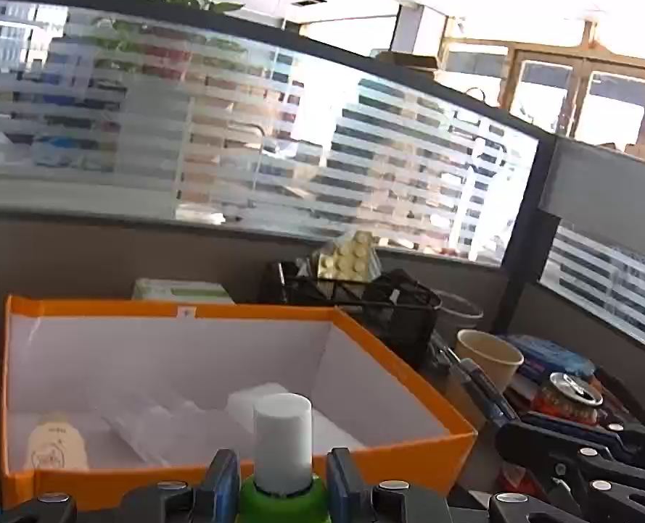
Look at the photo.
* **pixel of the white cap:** [283, 444]
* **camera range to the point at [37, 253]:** 19in
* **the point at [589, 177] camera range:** 28in
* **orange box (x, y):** [396, 454]
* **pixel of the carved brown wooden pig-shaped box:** not found
